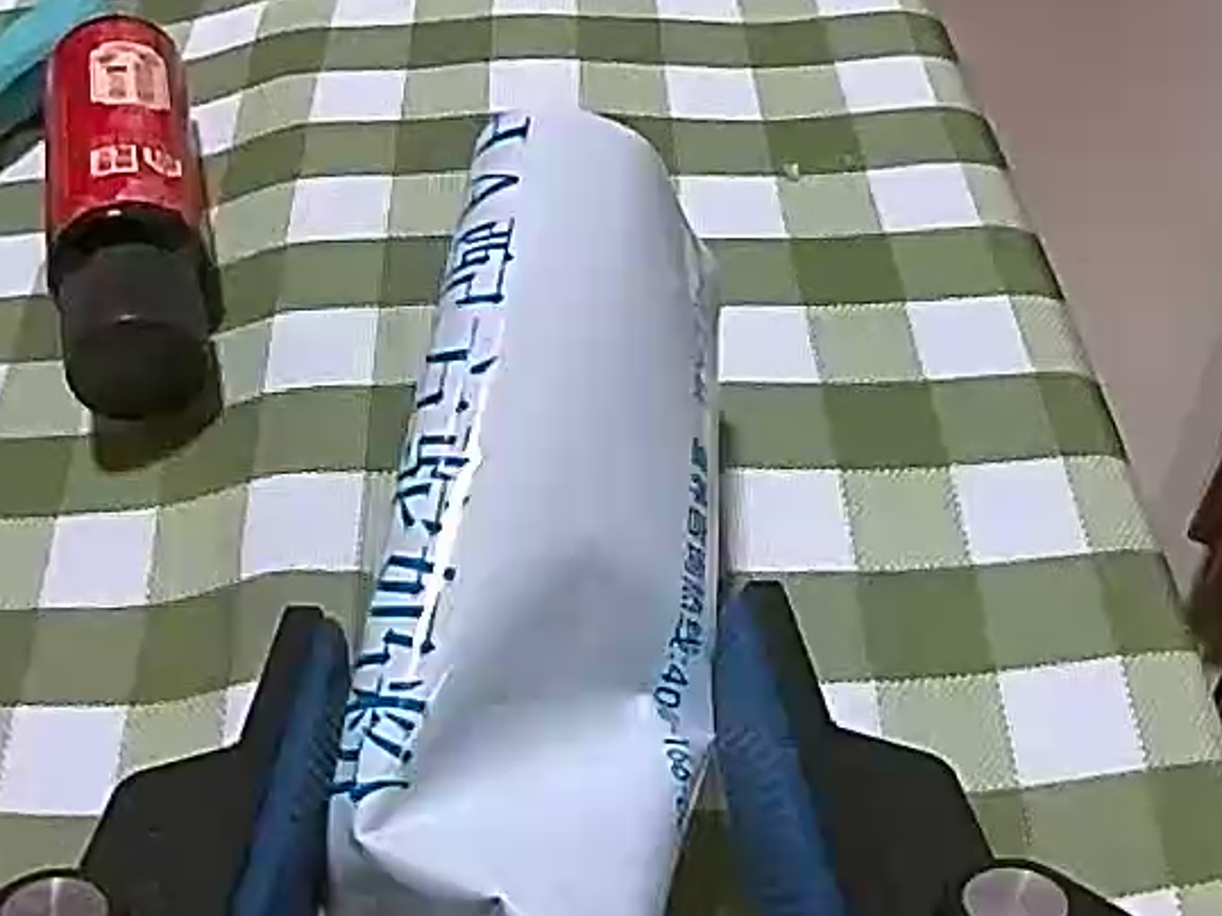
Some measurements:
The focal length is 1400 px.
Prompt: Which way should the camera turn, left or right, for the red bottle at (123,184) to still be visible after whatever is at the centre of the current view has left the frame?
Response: Left

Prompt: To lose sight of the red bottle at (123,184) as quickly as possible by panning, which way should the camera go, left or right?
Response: Right

